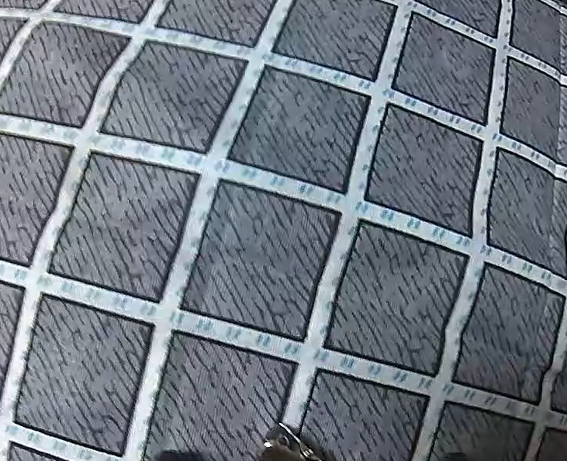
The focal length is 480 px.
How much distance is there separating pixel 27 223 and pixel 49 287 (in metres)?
0.02

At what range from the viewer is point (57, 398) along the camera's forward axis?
10.7 cm

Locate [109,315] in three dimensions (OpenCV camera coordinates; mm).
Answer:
(-44, 20, 114)

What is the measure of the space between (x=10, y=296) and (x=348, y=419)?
0.313 ft

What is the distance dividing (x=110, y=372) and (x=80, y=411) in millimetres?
13

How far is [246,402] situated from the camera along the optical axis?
11.3 cm

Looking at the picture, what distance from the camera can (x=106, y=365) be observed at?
0.11 m

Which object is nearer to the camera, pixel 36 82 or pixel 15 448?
pixel 15 448

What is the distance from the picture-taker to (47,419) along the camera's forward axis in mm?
106

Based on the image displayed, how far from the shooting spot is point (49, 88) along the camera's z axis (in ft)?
0.41

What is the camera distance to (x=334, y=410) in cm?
11.5

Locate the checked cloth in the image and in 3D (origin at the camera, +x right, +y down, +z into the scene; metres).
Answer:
[168,240], at (-0.029, 0.002, 0.119)

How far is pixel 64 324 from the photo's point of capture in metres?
0.11

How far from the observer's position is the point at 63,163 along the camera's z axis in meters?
0.12

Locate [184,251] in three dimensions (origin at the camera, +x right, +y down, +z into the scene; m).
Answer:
(-0.025, 0.005, 0.119)

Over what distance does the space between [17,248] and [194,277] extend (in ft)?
0.16
